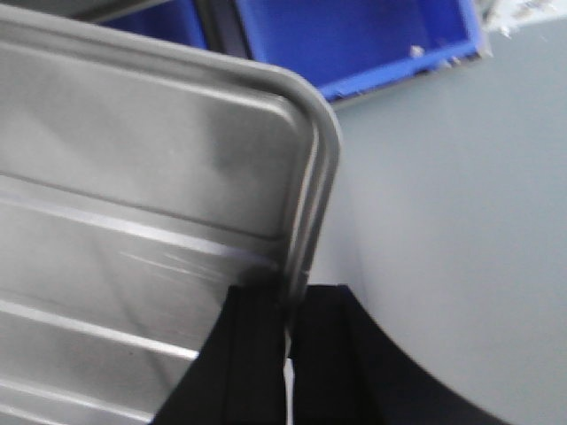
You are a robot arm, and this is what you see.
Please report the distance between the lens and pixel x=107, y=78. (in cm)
It's 10.4 cm away.
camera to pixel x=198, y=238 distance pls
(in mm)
I'd say 118 mm.
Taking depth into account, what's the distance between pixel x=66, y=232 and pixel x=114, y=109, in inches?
Best guess: 1.6 in.
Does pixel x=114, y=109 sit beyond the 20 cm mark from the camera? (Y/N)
N
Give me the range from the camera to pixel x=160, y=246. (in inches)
Maybe 4.7 in.
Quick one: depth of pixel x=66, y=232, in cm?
It's about 12.3 cm away.
